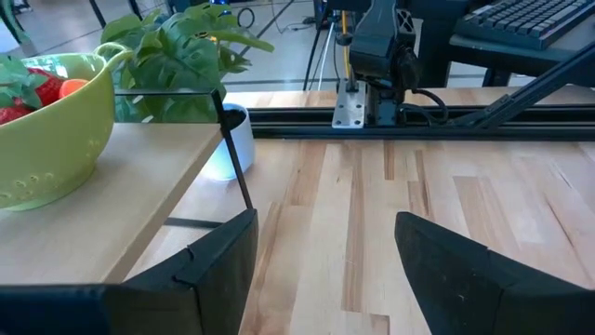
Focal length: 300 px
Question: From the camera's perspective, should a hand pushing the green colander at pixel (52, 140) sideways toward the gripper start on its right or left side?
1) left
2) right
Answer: 1) left

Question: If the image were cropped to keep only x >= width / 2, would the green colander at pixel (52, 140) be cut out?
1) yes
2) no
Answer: 1) yes

